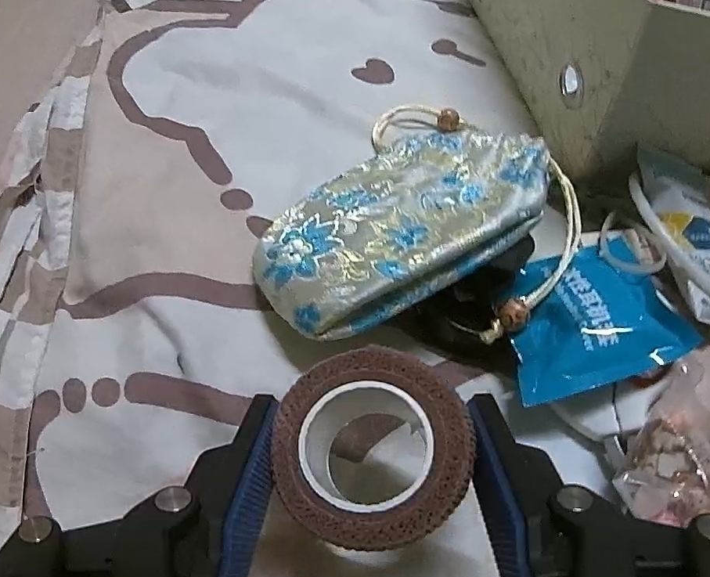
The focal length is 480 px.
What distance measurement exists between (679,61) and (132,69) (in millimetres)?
282

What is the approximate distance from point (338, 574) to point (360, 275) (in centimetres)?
9.6

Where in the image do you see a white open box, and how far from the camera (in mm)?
[648,79], 151 mm

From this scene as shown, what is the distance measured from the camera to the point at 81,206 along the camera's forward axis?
0.19 m

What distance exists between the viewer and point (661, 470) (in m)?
0.12

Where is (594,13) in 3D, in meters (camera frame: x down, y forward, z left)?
(-0.113, 0.156, -0.098)

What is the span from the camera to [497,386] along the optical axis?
17.1 centimetres

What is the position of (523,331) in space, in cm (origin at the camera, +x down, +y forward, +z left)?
(1.5, 16.3, -6.0)

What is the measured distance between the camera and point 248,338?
0.17m

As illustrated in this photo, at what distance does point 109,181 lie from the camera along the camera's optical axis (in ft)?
0.66

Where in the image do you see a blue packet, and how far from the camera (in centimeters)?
(593, 329), 14.3 centimeters

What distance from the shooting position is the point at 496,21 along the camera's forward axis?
0.27 metres

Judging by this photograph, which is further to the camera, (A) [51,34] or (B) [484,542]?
(A) [51,34]

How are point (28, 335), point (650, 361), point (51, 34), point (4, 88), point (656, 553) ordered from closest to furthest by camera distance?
1. point (656, 553)
2. point (650, 361)
3. point (28, 335)
4. point (4, 88)
5. point (51, 34)

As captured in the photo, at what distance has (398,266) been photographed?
147 millimetres

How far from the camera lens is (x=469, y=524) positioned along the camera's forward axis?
0.14 metres

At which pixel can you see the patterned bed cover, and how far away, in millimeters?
(257,79), 251 millimeters

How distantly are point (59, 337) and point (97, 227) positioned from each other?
5.2 cm

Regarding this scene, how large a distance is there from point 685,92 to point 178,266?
223mm

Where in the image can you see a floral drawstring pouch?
(398, 236)

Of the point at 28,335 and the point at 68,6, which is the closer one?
the point at 28,335
